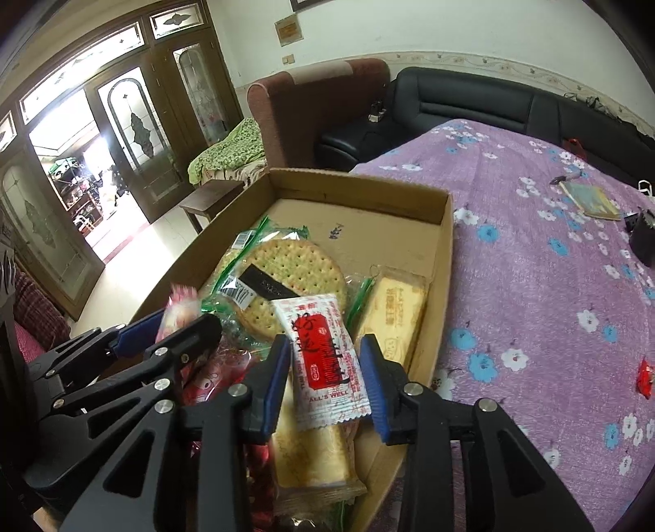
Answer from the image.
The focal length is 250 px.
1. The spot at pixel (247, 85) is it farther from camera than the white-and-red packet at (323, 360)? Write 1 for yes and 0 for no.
1
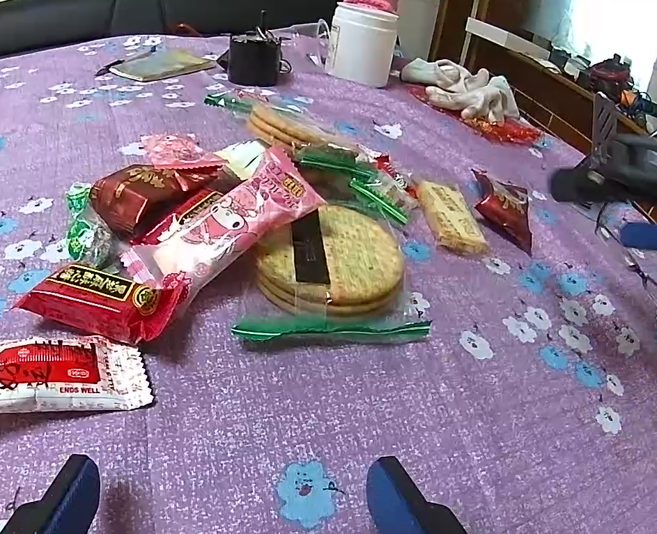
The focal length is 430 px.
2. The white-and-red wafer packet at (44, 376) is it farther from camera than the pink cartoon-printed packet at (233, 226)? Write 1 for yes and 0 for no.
0
